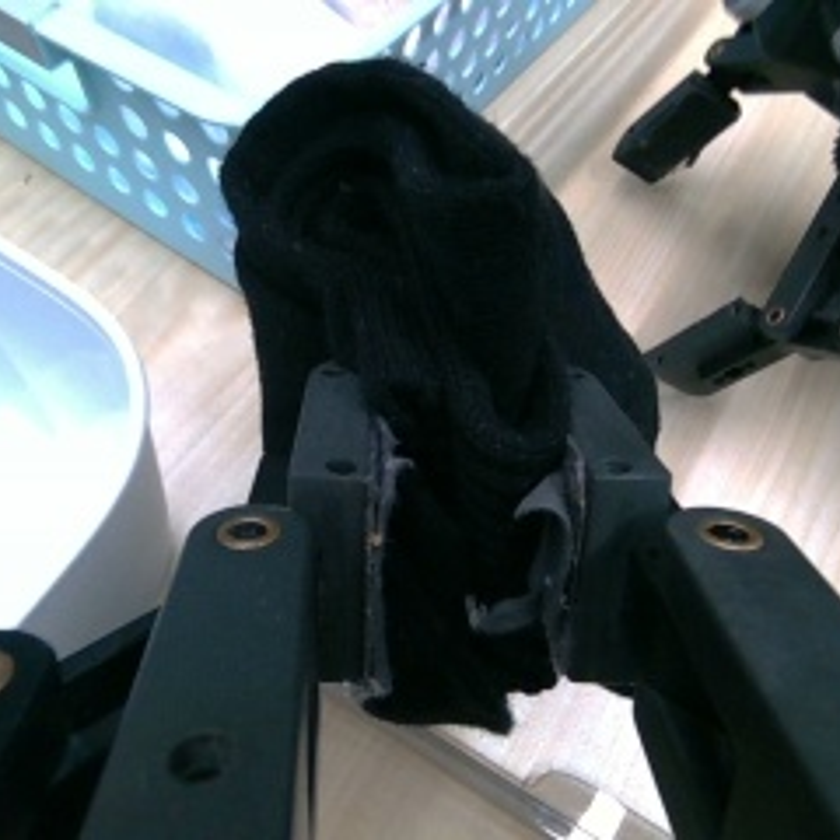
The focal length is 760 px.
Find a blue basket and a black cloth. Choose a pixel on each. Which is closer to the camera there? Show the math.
Blue basket: at (110, 113), depth ≈ 20.9 cm
Black cloth: at (414, 274), depth ≈ 9.1 cm
Depths: 9.1 < 20.9
Closer: black cloth
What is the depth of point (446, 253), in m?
0.086
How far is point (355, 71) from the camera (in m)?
0.091
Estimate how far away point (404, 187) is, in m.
0.087
